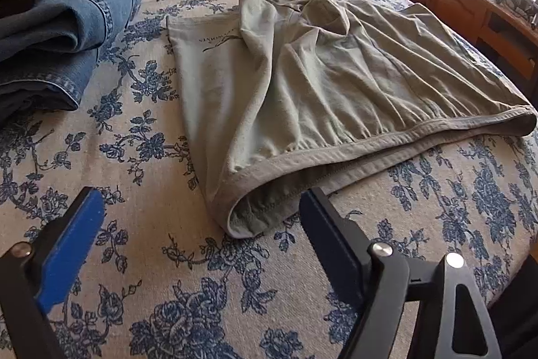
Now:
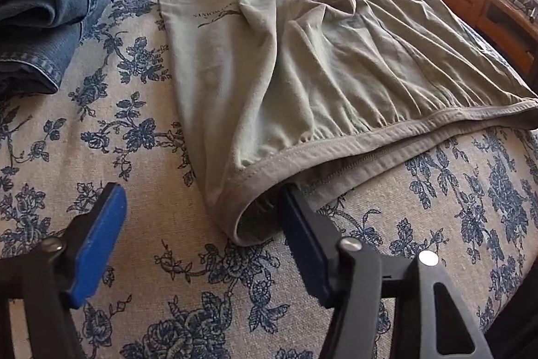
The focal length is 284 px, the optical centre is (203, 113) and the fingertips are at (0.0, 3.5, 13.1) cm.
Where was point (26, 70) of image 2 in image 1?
[50, 90]
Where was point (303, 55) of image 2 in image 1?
[295, 76]
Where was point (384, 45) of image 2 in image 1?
[375, 63]
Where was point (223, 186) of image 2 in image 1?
[219, 187]
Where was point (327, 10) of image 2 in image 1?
[320, 33]
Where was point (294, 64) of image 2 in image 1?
[286, 85]
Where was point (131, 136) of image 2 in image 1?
[143, 147]
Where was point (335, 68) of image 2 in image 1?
[325, 86]
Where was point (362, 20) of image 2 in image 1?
[355, 40]
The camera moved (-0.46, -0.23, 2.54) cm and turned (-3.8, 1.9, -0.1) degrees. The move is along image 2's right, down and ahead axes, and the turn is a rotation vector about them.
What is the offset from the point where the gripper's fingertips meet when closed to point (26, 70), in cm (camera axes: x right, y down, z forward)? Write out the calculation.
Same point in image 1: (50, 90)
Lens distortion: too large to triangulate
Depth by eye ≈ 15.0 cm
Right of the camera ≈ -11.0 cm
Down from the camera ≈ -2.6 cm
From the fingertips = (right, down, depth) - fingertips = (-11.0, -2.6, 15.0) - (0.0, 3.5, 13.1) = (-11.0, -6.1, 1.9) cm
Between the fingers? no
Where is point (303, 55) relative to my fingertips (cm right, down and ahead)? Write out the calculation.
Same point in image 1: (295, 76)
Lens distortion: too large to triangulate
Depth by eye ≈ 18.2 cm
Right of the camera ≈ 6.8 cm
Down from the camera ≈ -4.0 cm
From the fingertips = (right, down, depth) - fingertips = (6.8, -4.0, 18.2) - (0.0, 3.5, 13.1) = (6.8, -7.5, 5.1) cm
Between the fingers? no
